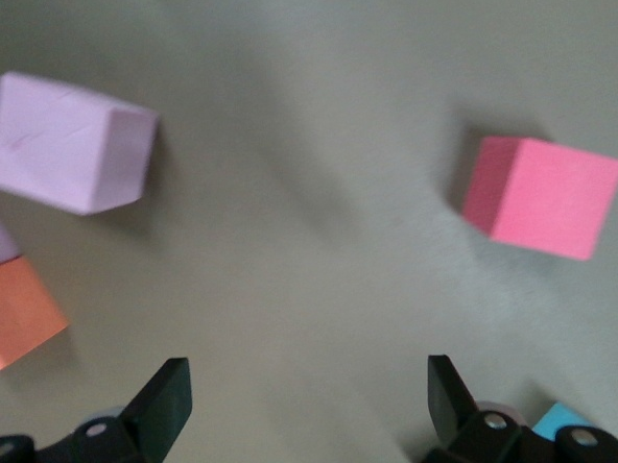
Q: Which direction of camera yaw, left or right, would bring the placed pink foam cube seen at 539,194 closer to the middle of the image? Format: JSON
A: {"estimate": "right"}
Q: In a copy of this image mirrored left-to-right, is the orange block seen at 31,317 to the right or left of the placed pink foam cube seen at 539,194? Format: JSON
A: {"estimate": "right"}
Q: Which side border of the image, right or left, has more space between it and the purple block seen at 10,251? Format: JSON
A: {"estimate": "right"}
